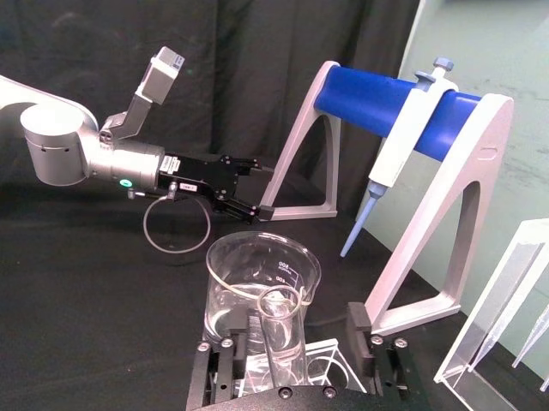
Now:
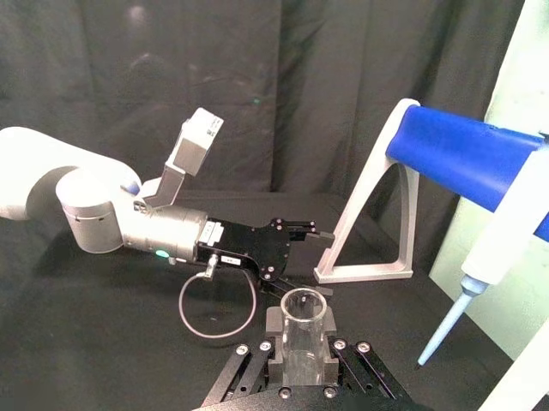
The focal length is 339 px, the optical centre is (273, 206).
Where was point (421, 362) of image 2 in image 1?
[342, 255]
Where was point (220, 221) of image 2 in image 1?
[176, 156]
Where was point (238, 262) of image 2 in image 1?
[195, 188]
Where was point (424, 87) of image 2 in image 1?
[345, 61]
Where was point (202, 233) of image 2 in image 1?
[161, 164]
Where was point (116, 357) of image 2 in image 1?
[85, 276]
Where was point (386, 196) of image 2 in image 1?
[314, 159]
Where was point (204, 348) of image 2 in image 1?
[166, 266]
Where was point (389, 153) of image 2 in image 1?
[316, 105]
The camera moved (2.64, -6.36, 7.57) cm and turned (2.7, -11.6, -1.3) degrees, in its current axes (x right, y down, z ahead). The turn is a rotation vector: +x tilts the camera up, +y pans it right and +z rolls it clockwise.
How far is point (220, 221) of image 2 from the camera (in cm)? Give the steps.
In image 1: (176, 156)
Lens distortion: small
With the camera's turn undone = (176, 156) rotated by (-2.7, 11.6, 1.3) degrees = (248, 172)
Shift in y = 172 - 221 = -49 px
Pixels from centre = 172 - 206 = -34 px
Depth = (focal length · move down - pixels from centre · move ahead) / shift = (339 · (-6.36) - (-34) · 7.57) / (-49) = (-2156.04 - (-257.38)) / (-49) = -1898.66 / (-49) = 38.7 cm
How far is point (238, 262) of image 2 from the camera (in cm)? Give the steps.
In image 1: (195, 188)
Lens distortion: small
With the camera's turn undone = (195, 188) rotated by (-2.7, 11.6, 1.3) degrees = (265, 203)
Shift in y = 203 - 262 = -59 px
Pixels from centre = 203 - 206 = -3 px
Depth = (focal length · move down - pixels from centre · move ahead) / shift = (339 · (-6.36) - (-3) · 7.57) / (-59) = (-2156.04 - (-22.71)) / (-59) = -2133.33 / (-59) = 36.2 cm
